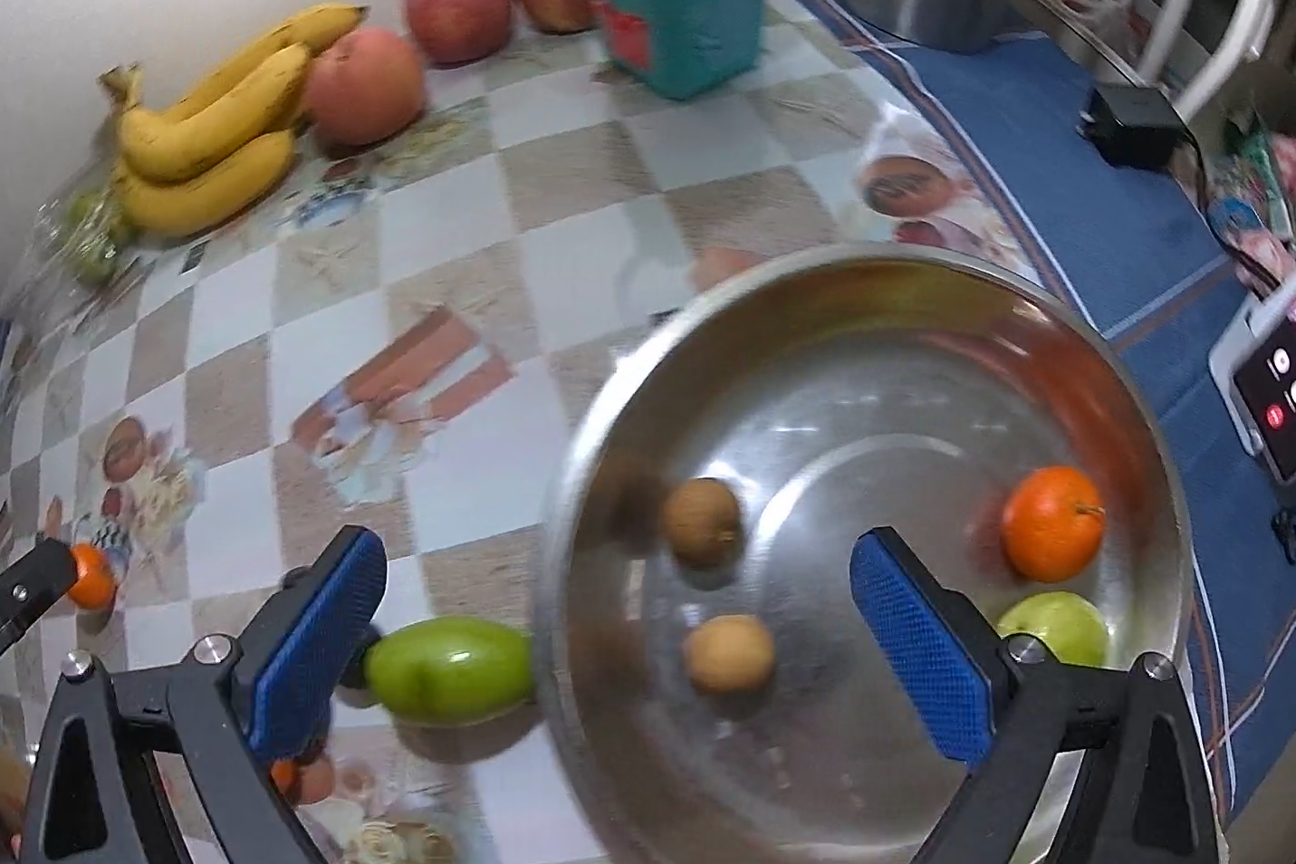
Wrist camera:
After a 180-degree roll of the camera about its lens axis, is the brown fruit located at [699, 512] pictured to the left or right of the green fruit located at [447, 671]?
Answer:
left
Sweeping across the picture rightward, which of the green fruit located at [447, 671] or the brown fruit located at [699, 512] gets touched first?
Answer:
the green fruit
